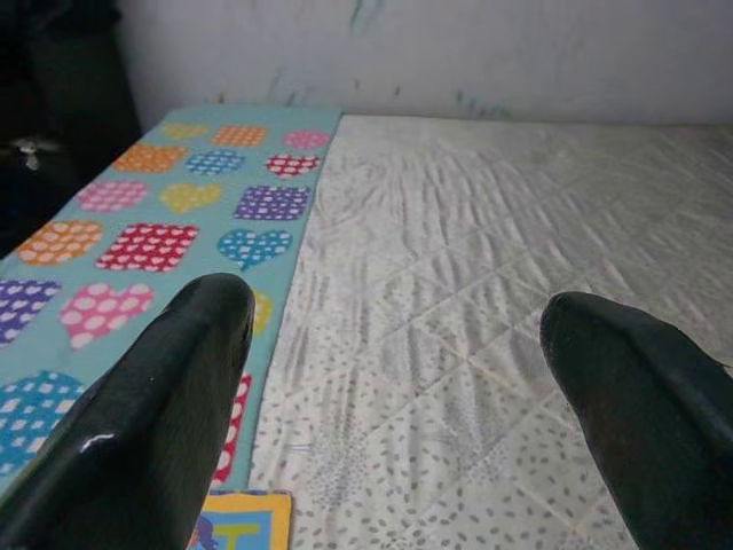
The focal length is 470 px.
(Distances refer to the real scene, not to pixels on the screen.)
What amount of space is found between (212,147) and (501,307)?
2.676ft

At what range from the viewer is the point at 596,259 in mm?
787

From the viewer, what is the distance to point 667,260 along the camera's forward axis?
0.79 m

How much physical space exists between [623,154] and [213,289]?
134.2 centimetres

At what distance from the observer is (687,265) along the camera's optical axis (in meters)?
0.78

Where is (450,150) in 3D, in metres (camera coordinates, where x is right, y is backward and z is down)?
(0.208, -1.181, -0.317)

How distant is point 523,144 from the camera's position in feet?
4.02

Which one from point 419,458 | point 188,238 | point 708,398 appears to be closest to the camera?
point 708,398

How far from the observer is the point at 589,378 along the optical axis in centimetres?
8.7

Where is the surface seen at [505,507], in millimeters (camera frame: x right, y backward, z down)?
(131, -441, 221)

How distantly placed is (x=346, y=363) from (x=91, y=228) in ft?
1.87

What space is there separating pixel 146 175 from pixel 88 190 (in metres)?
0.12

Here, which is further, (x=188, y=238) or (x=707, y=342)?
(x=188, y=238)

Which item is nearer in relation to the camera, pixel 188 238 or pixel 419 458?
pixel 419 458

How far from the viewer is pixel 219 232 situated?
2.754 ft

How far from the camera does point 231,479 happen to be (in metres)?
0.46

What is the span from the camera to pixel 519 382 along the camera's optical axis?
566mm

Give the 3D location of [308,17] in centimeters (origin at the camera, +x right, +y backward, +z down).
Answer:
(-16.6, -128.2, -71.3)

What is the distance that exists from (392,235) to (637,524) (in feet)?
2.54

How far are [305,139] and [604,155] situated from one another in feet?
2.53

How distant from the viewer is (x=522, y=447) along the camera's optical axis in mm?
494

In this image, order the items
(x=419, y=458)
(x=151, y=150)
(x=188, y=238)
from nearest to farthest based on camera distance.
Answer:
(x=419, y=458) → (x=188, y=238) → (x=151, y=150)
